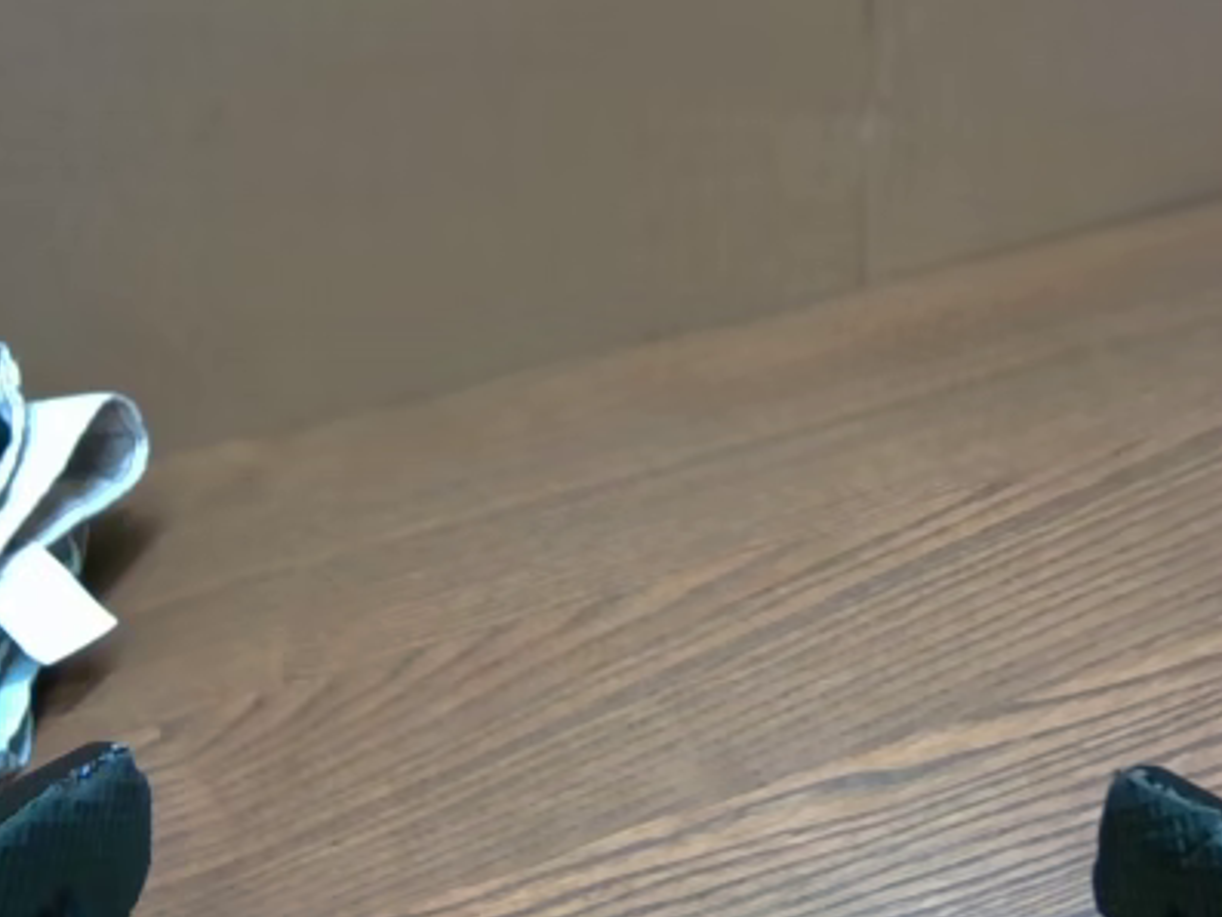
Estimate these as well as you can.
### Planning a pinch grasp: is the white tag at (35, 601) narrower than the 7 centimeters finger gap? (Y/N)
Y

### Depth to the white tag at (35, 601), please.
about 0.395 meters

